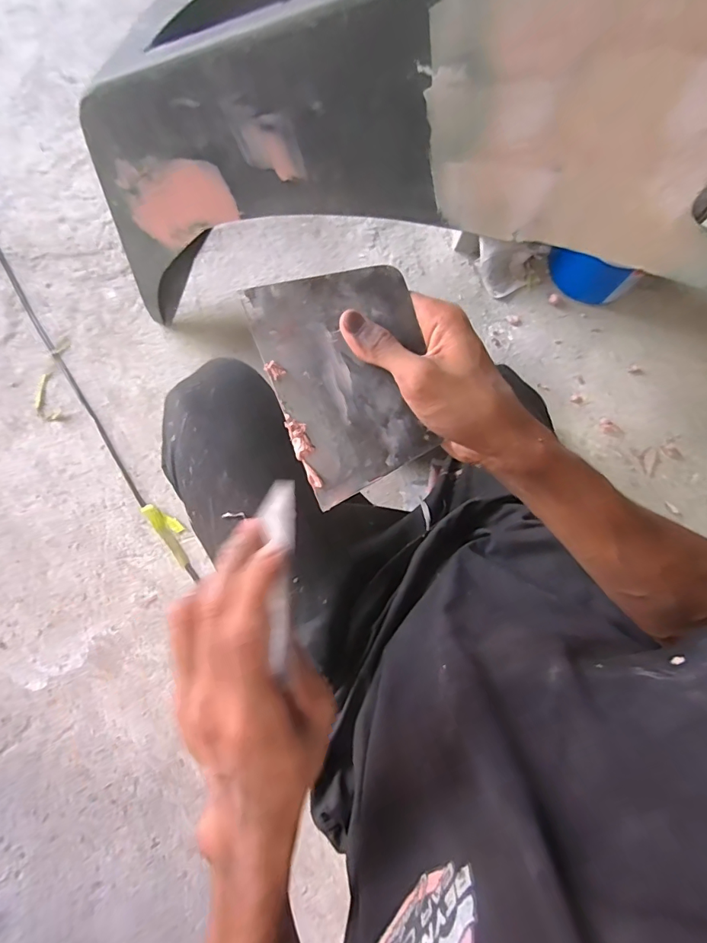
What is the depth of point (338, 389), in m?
0.290
